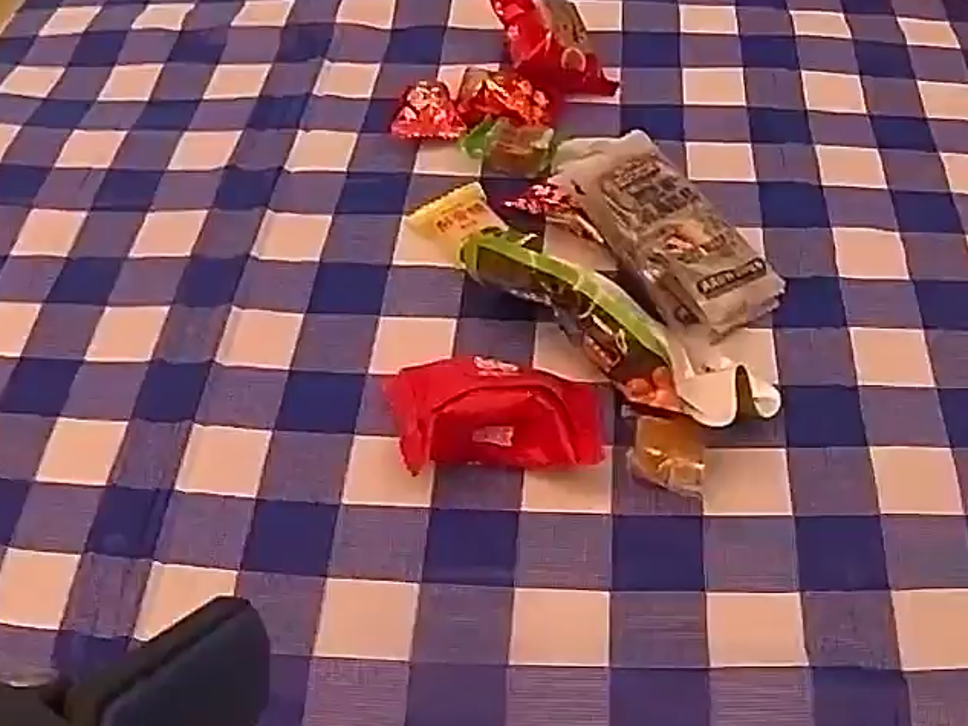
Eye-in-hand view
(1) Estimate the real-world distance between the green packet at (601, 320) and the red packet at (458, 408).
Solution: ~6.0 centimeters
(2) The red packet at (458, 408): how long?
Solution: ~6.4 centimeters
(3) Tell me the width of the red packet at (458, 408) in the real world.
Solution: ~3.3 centimeters
(4) distance from camera to the red packet at (458, 408)?
Solution: ~34.2 centimeters
